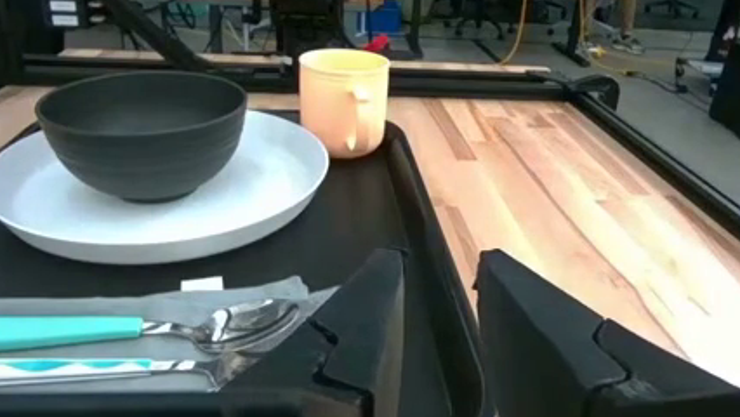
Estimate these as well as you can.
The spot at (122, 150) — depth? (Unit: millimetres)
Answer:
374 millimeters
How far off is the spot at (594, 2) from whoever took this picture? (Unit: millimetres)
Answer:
4069 millimeters
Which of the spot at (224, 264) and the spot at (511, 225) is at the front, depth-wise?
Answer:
the spot at (224, 264)
